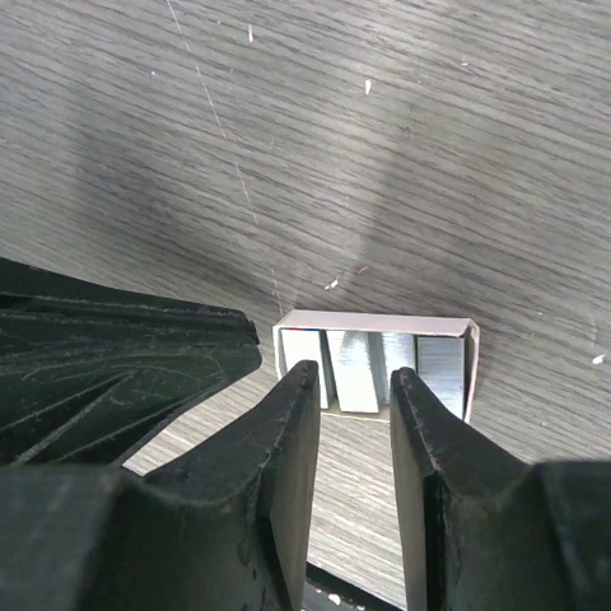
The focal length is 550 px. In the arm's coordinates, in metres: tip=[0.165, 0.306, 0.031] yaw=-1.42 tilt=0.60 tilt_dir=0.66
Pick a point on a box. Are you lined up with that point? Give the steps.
Box: at (372, 344)
Going straight down, the gripper lands at: (364, 363)
Gap right in the picture ≈ 0.002 m
Gap up in the picture ≈ 0.007 m
Picture right, in the arm's axes = (cos(yaw), sin(yaw)) = (cos(-1.42), sin(-1.42)) = (0.150, -0.989)
Picture up, in the arm's axes = (-sin(yaw), cos(yaw)) = (0.989, 0.150)
Move = gap right * picture right + gap up * picture up = 0.002 * (0.150, -0.989) + 0.007 * (0.989, 0.150) = (0.007, -0.001) m
New position = tip + move = (0.165, 0.306) + (0.007, -0.001) = (0.172, 0.305) m
Distance to move = sqrt(0.007^2 + (-0.001)^2) = 0.007 m
Lined up (within 0.02 m)? 0.007 < 0.02, so yes
